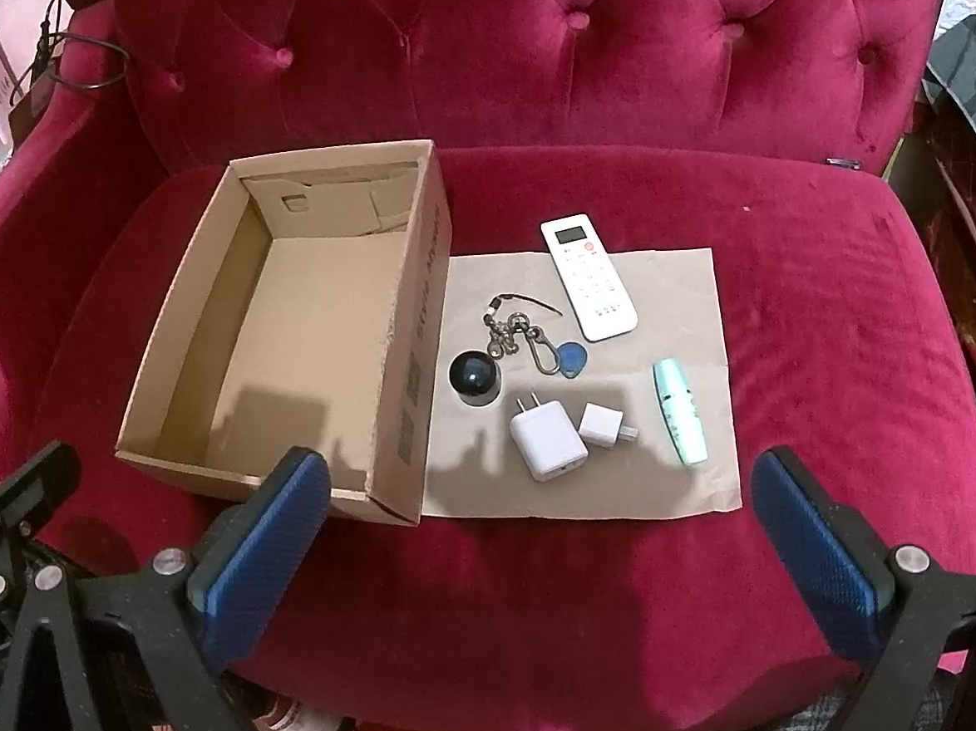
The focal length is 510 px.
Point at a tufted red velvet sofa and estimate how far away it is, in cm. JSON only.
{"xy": [554, 2], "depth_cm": 48.0}
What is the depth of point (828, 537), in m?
0.07
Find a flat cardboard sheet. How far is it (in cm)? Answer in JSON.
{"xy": [678, 301], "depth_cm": 45.0}
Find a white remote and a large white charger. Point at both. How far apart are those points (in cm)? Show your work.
White remote: pixel (589, 277), depth ≈ 44.7 cm
Large white charger: pixel (544, 443), depth ≈ 36.5 cm
Difference in the image plane ≈ 13.1 cm
Depth difference = 44.7 − 36.5 = 8.2 cm
Straight-line distance = √(difference in the image plane² + depth difference²) = √(13.1² + 8.2²) = 15.5 cm
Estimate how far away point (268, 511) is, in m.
0.08
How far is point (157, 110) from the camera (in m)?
0.55
